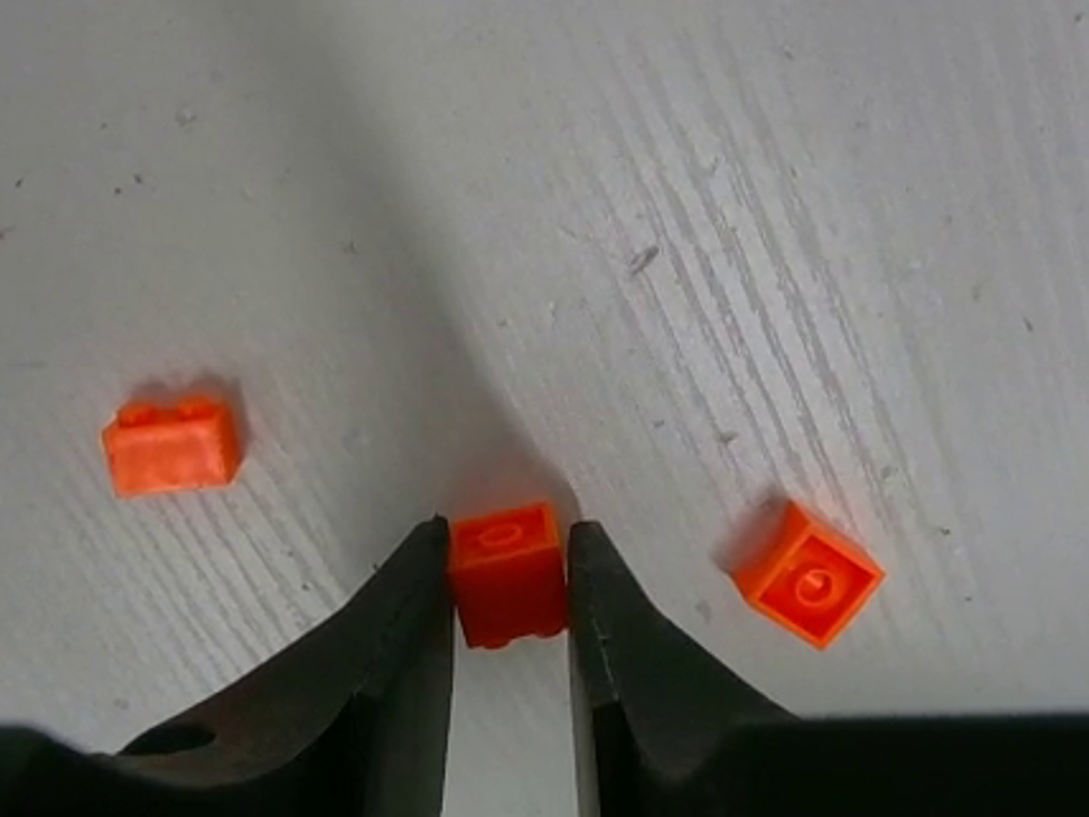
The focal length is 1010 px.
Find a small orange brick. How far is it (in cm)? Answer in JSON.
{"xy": [179, 446], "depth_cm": 13.6}
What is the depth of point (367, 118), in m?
0.132
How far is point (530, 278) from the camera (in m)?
0.141
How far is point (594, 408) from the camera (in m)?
0.148
